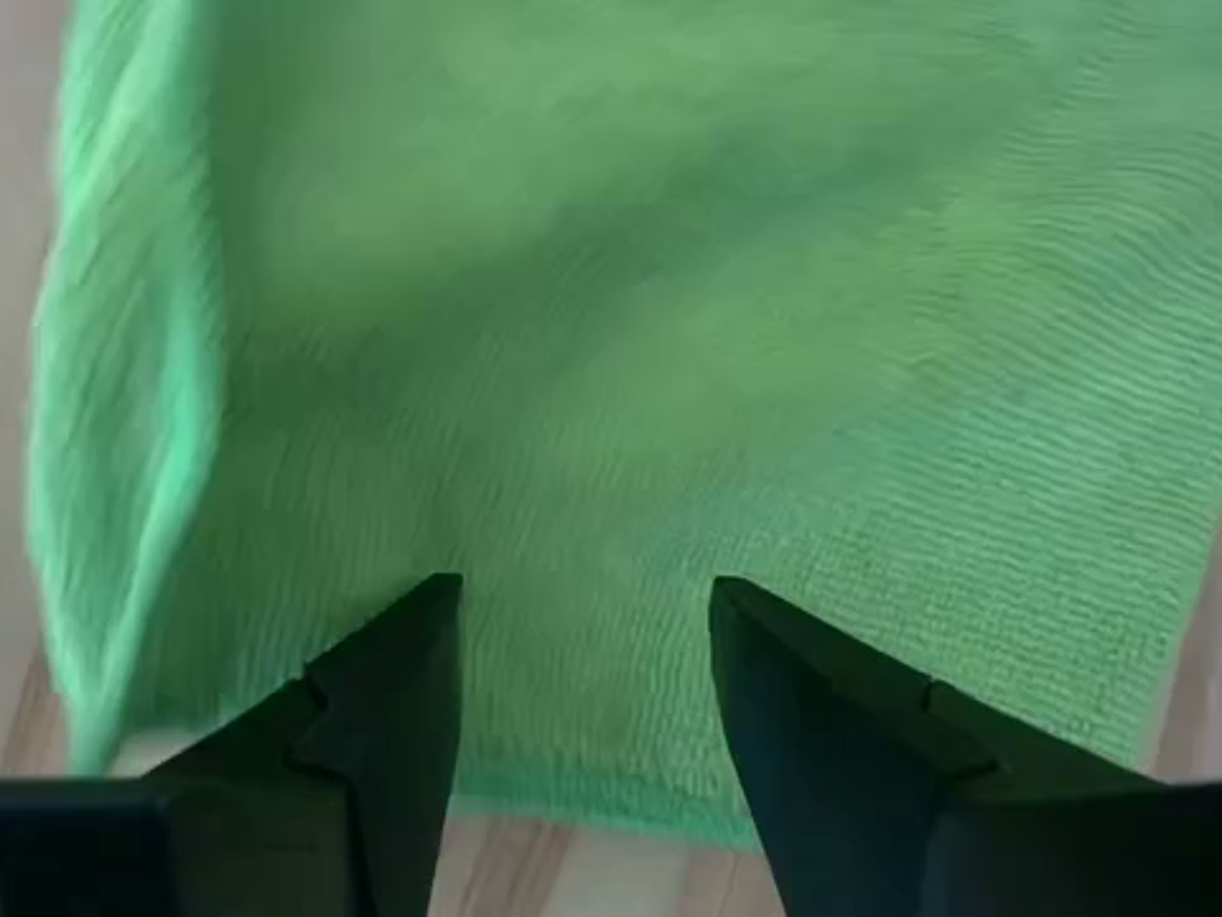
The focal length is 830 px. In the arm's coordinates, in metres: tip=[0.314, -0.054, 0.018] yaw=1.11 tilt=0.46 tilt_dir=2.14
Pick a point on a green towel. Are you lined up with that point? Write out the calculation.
Green towel: at (594, 301)
Spot straight below the gripper: (559, 597)
Gap right in the picture: about 0.004 m
Gap up in the picture: about 0.043 m
Picture right, in the arm's axes = (cos(yaw), sin(yaw)) = (cos(1.11), sin(1.11)) = (0.445, 0.896)
Picture up, in the arm's axes = (-sin(yaw), cos(yaw)) = (-0.896, 0.445)
Move = gap right * picture right + gap up * picture up = 0.004 * (0.445, 0.896) + 0.043 * (-0.896, 0.445) = (-0.037, 0.023) m
Target = tip + move = (0.314, -0.054) + (-0.037, 0.023) = (0.277, -0.031) m
Distance to move = sqrt((-0.037)^2 + 0.023^2) = 0.044 m
Lined up (within 0.02 m)? 0.044 >= 0.02, so no
